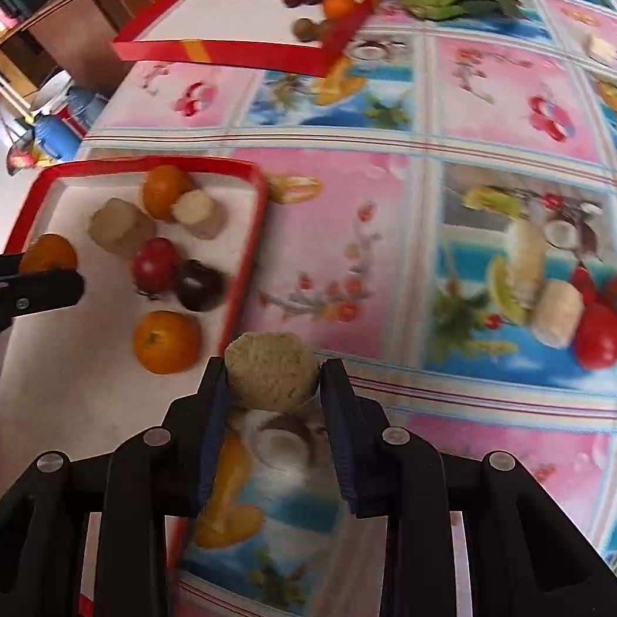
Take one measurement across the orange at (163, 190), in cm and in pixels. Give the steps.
Physical span ~ 3.3 cm
Edges: (149, 213), (178, 168)
Span in pixels = sqrt((178 - 149)**2 + (213 - 168)**2) = 54 px
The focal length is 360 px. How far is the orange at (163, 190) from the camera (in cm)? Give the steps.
Distance = focal length * physical span / span in pixels = 360 * 3.3 / 54 = 22.0 cm
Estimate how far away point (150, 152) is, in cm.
27.7
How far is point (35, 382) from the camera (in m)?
0.22
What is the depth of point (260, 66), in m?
0.28
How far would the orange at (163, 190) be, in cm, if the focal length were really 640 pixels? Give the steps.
Distance = focal length * physical span / span in pixels = 640 * 3.3 / 54 = 39.1 cm
